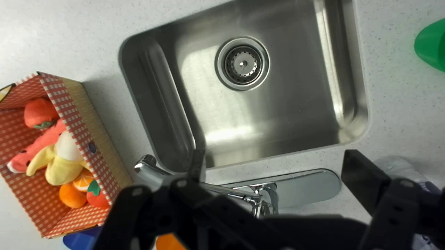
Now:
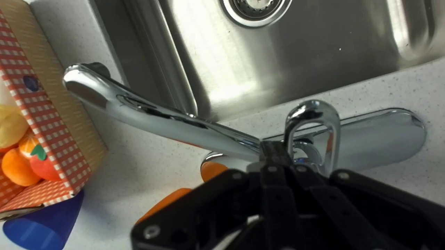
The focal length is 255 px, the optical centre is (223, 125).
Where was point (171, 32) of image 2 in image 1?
[178, 88]
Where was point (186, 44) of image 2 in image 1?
[189, 97]
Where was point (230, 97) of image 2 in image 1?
[220, 138]
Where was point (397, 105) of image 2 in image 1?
[325, 167]
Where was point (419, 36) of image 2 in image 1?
[348, 112]
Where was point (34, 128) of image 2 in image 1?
[97, 179]
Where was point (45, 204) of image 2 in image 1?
[99, 224]
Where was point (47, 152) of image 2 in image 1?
[104, 194]
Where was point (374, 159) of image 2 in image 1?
[311, 198]
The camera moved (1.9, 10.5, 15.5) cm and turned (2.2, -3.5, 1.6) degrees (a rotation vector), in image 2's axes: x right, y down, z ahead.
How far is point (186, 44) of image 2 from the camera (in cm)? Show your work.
In image 1: (189, 97)
Lens distortion: small
Without the rotation = (189, 97) rotated by (-2.2, 3.5, -1.6) degrees = (204, 108)
Disparity in y = 108 − 44 = 64 px
Pixels from centre = 108 − 125 = -17 px
Depth = (focal length × move down − pixels from centre × move ahead) ÷ disparity = (255 × 10.5 − (-17) × 15.5) ÷ 64 = (2677.5 − (-263.5)) ÷ 64 = 2941 ÷ 64 = 46.0 cm
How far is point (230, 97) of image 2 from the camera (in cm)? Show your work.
In image 1: (220, 138)
Lens distortion: small
Without the rotation = (220, 138) rotated by (-2.2, 3.5, -1.6) degrees = (236, 148)
Disparity in y = 148 − 97 = 51 px
Pixels from centre = 148 − 125 = 23 px
Depth = (focal length × move down − pixels from centre × move ahead) ÷ disparity = (255 × 10.5 − 23 × 15.5) ÷ 51 = (2677.5 − 356.5) ÷ 51 = 2321 ÷ 51 = 45.5 cm
